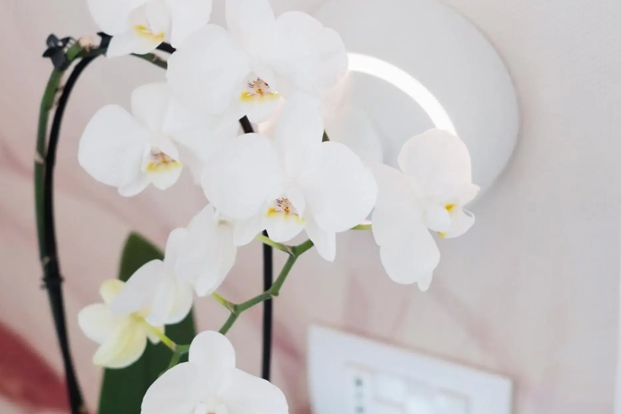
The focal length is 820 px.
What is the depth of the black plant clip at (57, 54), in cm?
56.5
